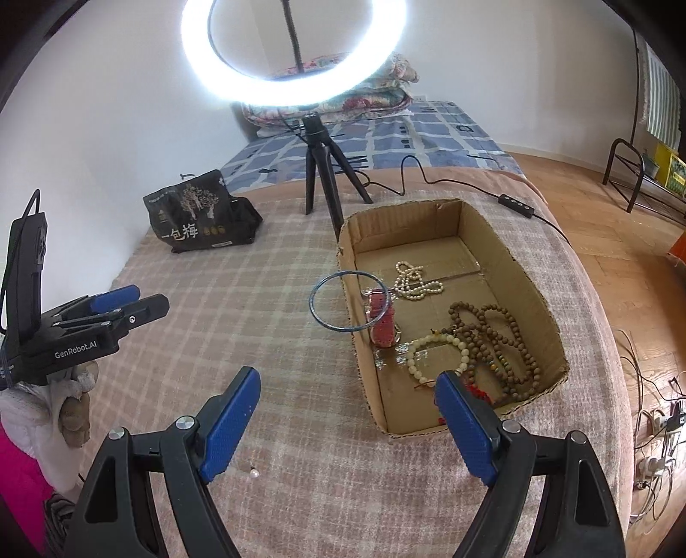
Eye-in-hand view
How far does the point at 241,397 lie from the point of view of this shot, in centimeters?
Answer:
Roughly 9.3 centimeters.
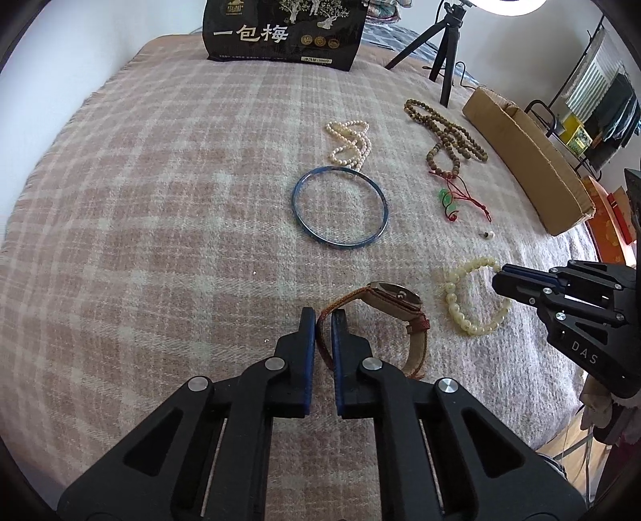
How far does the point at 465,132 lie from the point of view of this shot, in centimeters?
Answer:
Roughly 26.5 centimeters.
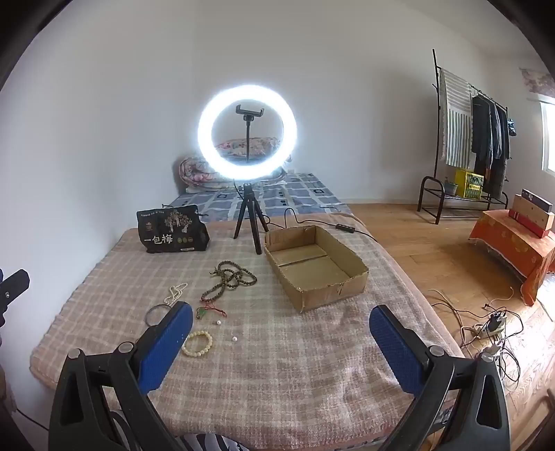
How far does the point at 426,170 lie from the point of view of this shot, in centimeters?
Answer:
Roughly 182.1 centimeters.
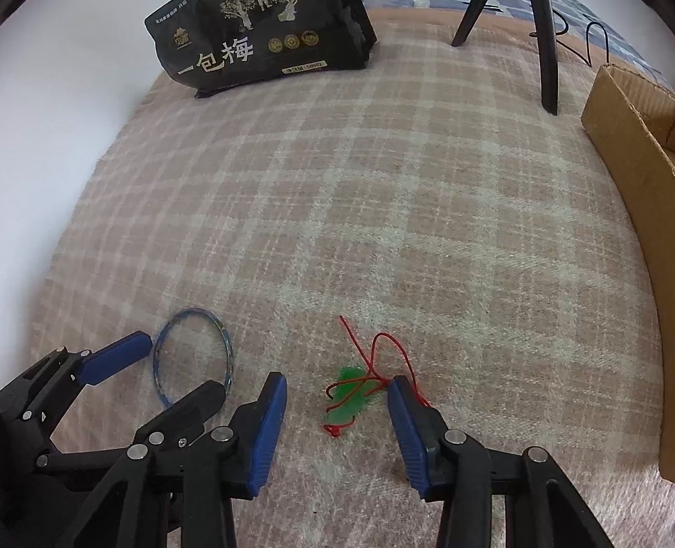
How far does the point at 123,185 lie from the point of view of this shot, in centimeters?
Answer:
Roughly 26.4 centimeters.
